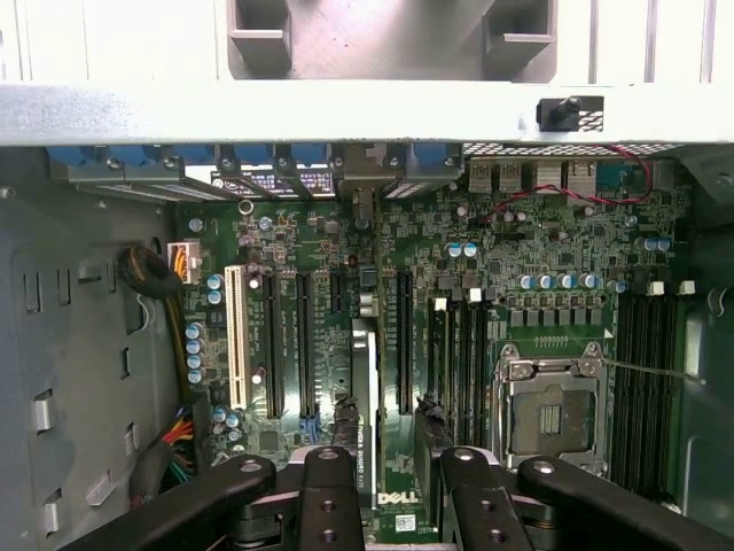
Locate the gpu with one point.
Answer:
(375, 402)

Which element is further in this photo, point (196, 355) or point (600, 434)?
point (600, 434)

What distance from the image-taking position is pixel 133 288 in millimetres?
213

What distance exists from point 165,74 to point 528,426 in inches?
12.74

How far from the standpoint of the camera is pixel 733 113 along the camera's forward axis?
0.430 ft

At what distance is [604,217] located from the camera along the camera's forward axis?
28.4 cm

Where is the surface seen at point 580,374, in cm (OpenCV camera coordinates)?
(14.0, 6.1, 29.2)

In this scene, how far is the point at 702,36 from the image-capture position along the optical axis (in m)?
0.299

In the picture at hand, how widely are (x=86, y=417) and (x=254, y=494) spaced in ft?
0.441

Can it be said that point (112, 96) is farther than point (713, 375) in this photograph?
No

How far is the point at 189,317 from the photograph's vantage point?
0.277 m

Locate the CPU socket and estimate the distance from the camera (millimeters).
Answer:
[553,417], 294 millimeters

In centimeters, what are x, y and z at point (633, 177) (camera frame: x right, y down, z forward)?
(16.6, -6.4, 27.8)

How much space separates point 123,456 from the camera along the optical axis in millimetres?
216

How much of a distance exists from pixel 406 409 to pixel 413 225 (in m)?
0.116

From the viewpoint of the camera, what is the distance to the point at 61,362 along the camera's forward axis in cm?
17.1

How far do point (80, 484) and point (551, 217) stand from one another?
28.1 centimetres

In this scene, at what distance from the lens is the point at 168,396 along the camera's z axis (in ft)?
0.881

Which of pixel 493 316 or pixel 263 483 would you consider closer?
pixel 263 483
